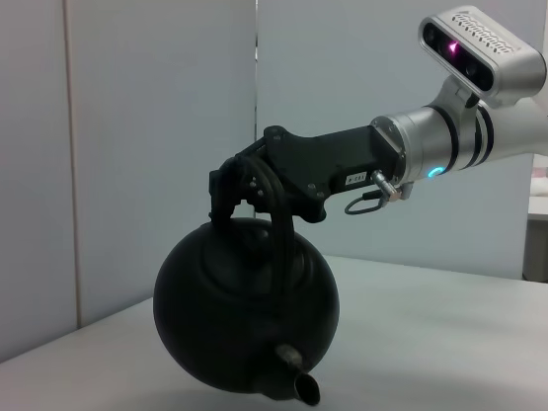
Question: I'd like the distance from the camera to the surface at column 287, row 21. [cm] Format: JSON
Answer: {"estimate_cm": 91.1}

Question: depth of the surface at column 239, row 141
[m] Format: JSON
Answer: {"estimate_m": 0.903}

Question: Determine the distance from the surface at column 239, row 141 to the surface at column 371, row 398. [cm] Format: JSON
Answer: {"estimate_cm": 51.5}

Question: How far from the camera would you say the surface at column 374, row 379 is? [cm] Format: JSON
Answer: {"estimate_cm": 50.3}

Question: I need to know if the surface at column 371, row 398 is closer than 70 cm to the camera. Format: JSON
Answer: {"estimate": true}

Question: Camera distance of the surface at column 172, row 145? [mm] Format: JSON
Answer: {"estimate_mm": 742}

